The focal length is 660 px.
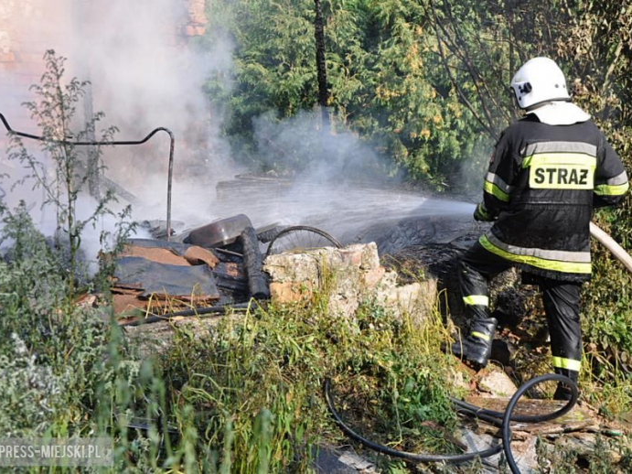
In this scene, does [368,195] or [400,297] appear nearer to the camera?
[400,297]

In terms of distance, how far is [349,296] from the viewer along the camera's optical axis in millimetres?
4661

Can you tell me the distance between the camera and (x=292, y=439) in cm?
300

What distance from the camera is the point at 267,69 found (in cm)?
1146

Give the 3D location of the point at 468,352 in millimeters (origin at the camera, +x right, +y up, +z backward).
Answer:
(1056, -800, -4518)

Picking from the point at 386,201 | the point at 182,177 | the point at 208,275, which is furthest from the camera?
the point at 182,177

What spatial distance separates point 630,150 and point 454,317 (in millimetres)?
1789

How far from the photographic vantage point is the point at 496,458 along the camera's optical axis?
139 inches

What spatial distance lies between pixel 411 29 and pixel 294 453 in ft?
28.3

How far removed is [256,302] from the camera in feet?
14.4

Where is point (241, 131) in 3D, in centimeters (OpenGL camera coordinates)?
(-139, 196, -1216)

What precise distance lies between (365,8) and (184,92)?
139 inches

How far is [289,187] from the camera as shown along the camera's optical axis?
9.97m

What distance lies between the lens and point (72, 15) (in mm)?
9870

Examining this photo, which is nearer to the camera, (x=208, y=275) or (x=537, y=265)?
(x=537, y=265)

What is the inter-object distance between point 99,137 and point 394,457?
28.4ft

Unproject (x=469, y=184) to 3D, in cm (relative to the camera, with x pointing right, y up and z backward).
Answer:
(244, 83, -1037)

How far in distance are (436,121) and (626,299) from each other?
566cm

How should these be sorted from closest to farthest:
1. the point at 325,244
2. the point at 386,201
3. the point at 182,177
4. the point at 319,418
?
the point at 319,418 < the point at 325,244 < the point at 386,201 < the point at 182,177

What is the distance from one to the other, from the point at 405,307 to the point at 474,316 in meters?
0.49

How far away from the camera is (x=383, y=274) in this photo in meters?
4.90

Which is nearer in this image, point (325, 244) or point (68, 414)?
point (68, 414)

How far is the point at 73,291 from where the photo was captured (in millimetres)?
3227
